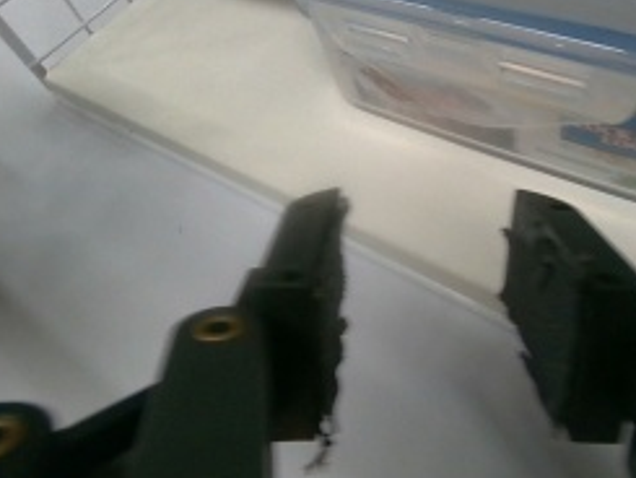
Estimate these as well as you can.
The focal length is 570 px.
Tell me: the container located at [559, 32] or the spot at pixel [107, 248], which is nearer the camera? It looks like the container located at [559, 32] is nearer.
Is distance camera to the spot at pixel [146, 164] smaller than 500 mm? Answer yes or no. yes
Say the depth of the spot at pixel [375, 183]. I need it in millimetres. About 162 mm from the camera.
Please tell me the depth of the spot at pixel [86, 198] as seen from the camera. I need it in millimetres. Somewhere near 214 mm.
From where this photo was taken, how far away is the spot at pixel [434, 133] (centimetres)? Roughly 16.4 cm.
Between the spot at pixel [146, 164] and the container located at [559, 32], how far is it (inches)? 6.2 in
